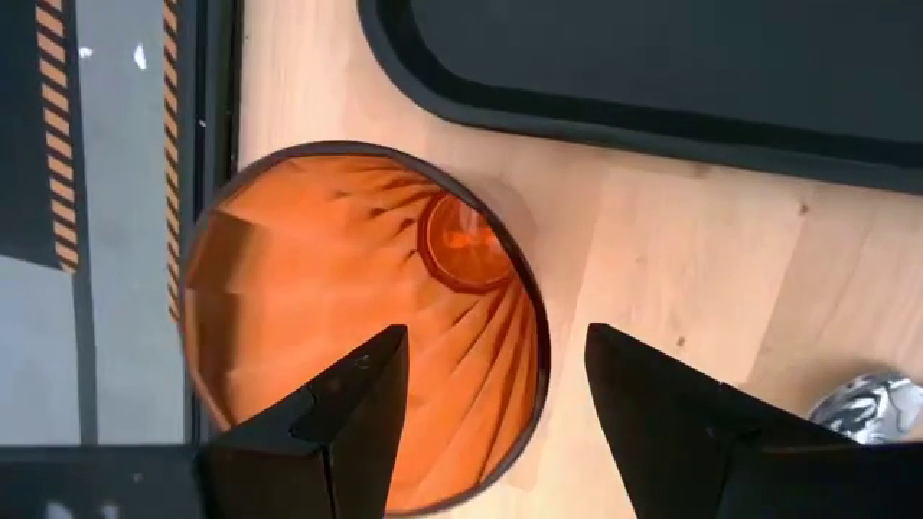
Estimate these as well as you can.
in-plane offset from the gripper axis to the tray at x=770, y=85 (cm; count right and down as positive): [12.9, -6.0]
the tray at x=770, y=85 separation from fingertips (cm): 19.3
